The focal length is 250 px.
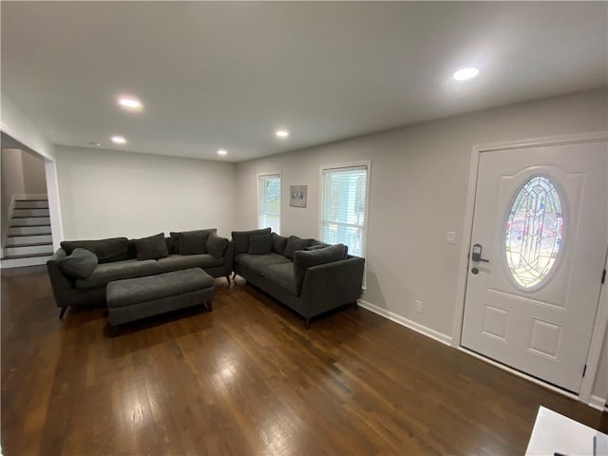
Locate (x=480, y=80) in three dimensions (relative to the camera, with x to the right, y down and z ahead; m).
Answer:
(1.25, -1.05, 1.78)

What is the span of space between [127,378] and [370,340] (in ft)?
7.61

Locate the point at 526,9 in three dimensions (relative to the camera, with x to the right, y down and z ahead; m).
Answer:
(0.98, -0.96, 1.11)

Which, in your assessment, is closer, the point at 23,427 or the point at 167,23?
the point at 167,23

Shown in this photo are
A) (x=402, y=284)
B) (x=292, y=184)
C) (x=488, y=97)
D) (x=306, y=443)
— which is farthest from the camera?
(x=292, y=184)

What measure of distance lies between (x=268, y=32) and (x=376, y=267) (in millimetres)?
2865

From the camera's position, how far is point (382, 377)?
221 centimetres

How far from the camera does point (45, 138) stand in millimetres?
3871

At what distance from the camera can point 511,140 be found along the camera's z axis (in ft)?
7.27

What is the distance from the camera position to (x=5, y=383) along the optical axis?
1999 mm

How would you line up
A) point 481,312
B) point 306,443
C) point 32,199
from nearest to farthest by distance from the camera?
point 306,443 < point 481,312 < point 32,199

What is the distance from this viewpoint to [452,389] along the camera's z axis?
208 cm

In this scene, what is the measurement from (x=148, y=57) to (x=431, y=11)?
161cm

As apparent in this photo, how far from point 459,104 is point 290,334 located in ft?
9.38

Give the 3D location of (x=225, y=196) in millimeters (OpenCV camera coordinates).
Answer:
(-2056, -835, 6602)

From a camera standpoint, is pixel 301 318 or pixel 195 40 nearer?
pixel 195 40

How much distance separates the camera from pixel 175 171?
5.79m

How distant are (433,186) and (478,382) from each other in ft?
6.19

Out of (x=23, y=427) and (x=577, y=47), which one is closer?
(x=577, y=47)

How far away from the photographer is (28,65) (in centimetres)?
168

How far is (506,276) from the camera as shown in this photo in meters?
2.32

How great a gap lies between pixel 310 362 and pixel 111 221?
5.10 metres

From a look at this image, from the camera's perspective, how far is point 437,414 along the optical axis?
183 cm
